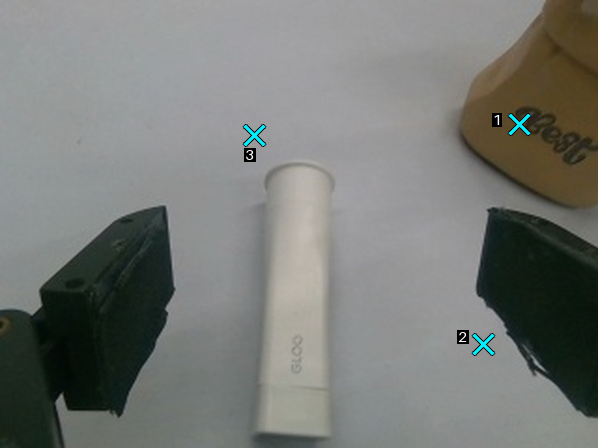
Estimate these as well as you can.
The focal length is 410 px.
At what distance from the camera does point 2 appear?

around 14.8cm

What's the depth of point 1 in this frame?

around 17.9cm

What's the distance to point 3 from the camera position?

around 18.7cm

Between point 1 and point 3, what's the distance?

around 11.6cm

